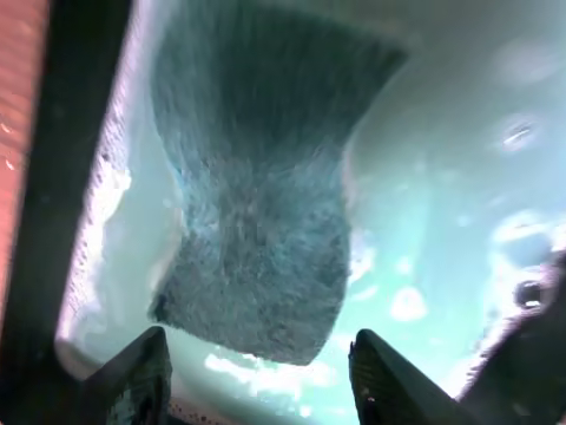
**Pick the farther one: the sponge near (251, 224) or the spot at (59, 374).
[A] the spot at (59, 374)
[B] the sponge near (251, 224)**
A

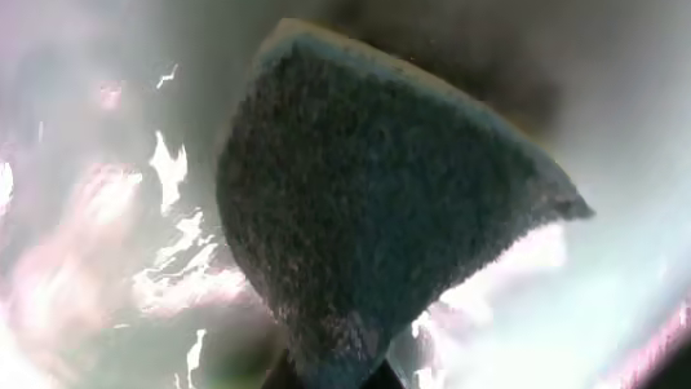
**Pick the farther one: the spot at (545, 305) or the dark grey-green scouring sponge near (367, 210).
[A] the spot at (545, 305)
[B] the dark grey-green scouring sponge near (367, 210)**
A

